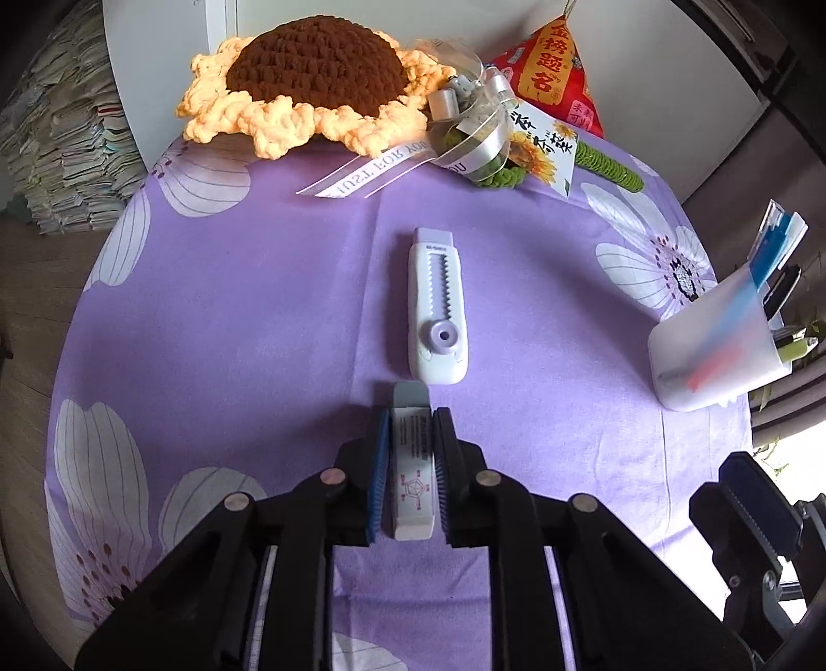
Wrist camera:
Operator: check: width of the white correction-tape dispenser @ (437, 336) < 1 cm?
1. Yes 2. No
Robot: 2. No
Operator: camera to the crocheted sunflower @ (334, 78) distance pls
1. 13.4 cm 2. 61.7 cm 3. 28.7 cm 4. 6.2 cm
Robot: 1. 13.4 cm
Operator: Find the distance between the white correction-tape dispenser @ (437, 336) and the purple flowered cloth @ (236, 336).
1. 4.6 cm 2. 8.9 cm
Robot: 2. 8.9 cm
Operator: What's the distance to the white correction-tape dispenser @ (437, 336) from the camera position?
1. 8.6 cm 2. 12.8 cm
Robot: 2. 12.8 cm
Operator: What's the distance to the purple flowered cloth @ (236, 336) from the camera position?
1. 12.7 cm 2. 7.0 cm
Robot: 1. 12.7 cm
